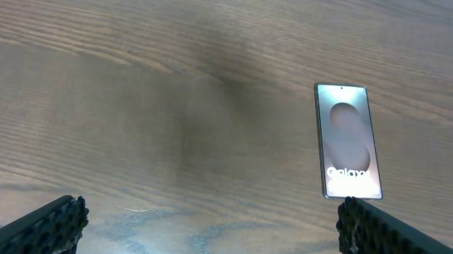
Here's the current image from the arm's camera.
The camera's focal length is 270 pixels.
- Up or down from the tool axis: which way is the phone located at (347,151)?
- down
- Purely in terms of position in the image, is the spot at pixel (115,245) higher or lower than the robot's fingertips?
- lower
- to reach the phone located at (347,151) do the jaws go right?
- yes
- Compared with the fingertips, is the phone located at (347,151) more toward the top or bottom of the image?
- top
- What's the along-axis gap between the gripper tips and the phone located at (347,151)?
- about 245 mm
